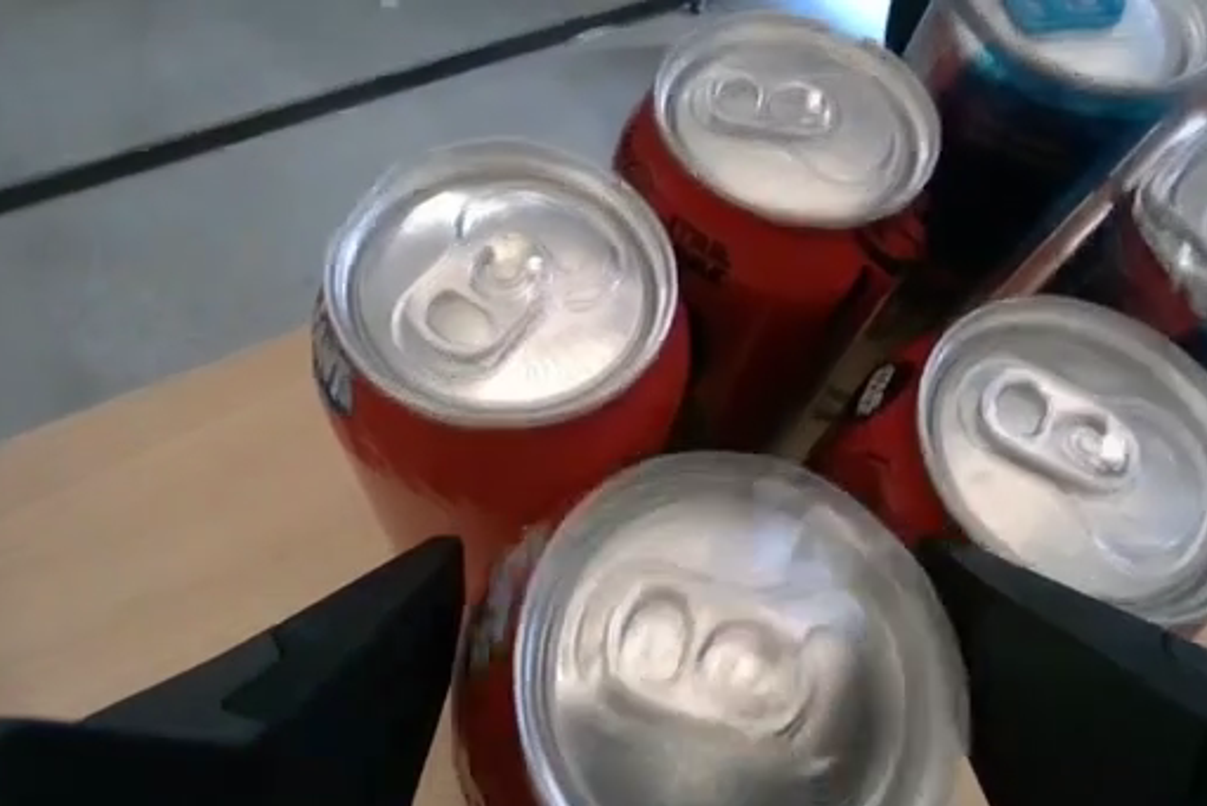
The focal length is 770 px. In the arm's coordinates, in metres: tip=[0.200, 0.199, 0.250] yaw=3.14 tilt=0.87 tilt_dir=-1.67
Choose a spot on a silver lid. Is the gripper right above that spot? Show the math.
Silver lid: at (733, 639)
Where the gripper would land: (679, 567)
Offset right in the image: about 0.001 m
Offset up in the image: about -0.016 m
Image right, in the arm's axes = (cos(yaw), sin(yaw)) = (cos(3.14), sin(3.14)) = (-1.000, 0.002)
Image up, in the arm's axes = (-sin(yaw), cos(yaw)) = (-0.002, -1.000)
Move = offset right * image right + offset up * image up = 0.001 * (-1.000, 0.002) + (-0.016) * (-0.002, -1.000) = (-0.001, 0.016) m
New position = tip + move = (0.200, 0.199) + (-0.001, 0.016) = (0.199, 0.215) m
Length of the move = sqrt((-0.001)^2 + 0.016^2) = 0.016 m
Lined up (within 0.02 m)? 0.016 < 0.02, so yes
